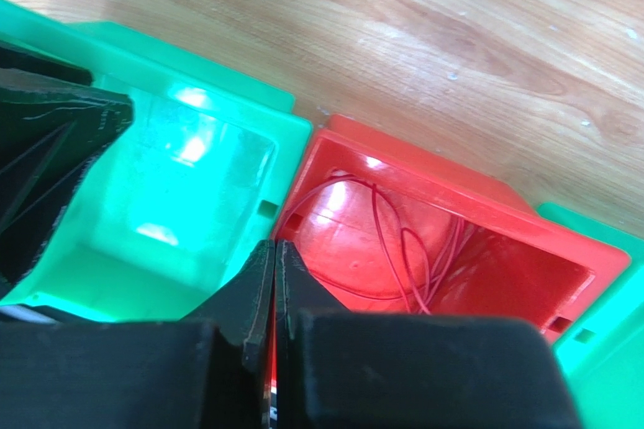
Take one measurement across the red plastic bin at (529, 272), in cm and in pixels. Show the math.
Actual span: about 12.0 cm
Edge pixels: (292, 189), (583, 310)
Apparent span = sqrt((583 - 292)^2 + (310 - 189)^2) = 315 px
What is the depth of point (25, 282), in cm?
22.6
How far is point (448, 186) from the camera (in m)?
0.137
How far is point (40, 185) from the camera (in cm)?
12.6
